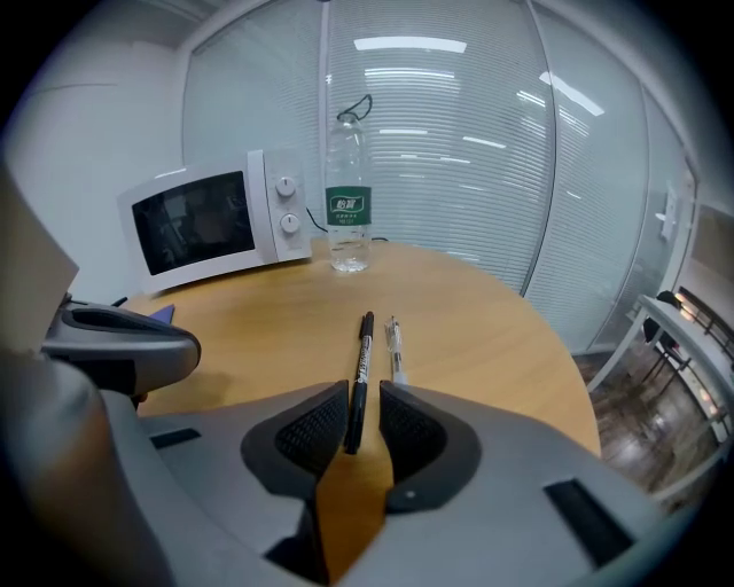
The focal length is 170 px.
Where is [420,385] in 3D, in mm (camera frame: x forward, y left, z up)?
(127, -44, -72)

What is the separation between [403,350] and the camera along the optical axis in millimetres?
162

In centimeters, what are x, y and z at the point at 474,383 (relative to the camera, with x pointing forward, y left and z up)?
(12.3, -9.2, -7.4)

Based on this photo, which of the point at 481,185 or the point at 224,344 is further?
the point at 481,185

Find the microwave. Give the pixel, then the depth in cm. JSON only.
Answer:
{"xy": [211, 228], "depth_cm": 26.8}

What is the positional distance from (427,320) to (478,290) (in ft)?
0.474

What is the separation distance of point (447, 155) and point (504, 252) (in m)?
0.516

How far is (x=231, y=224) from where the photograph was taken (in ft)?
0.929

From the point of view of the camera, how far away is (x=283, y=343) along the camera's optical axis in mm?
171

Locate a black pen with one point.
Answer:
[360,367]

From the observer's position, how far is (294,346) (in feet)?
0.545

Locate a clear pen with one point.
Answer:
(395, 350)

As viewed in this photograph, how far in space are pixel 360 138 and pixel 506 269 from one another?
0.876m

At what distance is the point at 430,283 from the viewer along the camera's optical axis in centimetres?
29.5

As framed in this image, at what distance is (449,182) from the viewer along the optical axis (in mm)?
620

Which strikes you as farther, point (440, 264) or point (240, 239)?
point (440, 264)

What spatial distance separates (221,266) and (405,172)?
2.427 feet

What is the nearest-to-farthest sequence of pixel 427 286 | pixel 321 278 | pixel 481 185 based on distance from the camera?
pixel 427 286
pixel 321 278
pixel 481 185

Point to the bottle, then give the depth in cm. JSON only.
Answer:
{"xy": [348, 206], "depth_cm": 28.5}

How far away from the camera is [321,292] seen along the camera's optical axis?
0.882 feet

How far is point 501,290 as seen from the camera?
0.884 feet
